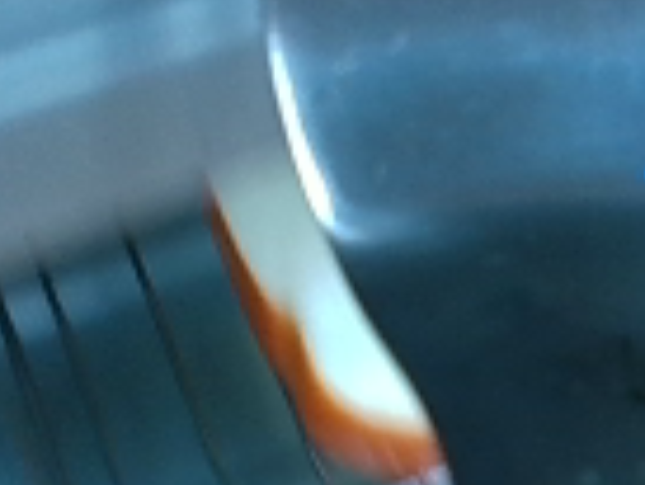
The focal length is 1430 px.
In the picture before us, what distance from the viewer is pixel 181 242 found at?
0.30 m

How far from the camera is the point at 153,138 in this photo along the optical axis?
0.19 meters

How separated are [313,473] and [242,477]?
0.01m

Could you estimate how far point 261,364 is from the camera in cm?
28.6

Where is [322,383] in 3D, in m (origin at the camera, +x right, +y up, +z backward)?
(0.000, -0.026, -0.263)

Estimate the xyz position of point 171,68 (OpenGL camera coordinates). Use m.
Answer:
(-0.018, 0.021, -0.184)

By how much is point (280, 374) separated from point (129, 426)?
32 mm

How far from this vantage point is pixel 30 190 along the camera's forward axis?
0.19m

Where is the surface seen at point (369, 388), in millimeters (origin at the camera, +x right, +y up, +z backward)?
(8, -26, -259)

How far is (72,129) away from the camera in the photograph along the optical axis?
0.606ft

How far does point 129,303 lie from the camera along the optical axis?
295mm

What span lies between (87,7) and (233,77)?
1.9 cm

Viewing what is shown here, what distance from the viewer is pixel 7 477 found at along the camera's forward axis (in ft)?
0.93

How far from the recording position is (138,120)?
186 millimetres

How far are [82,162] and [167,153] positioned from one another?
0.42 inches

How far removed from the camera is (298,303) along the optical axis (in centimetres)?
26.7
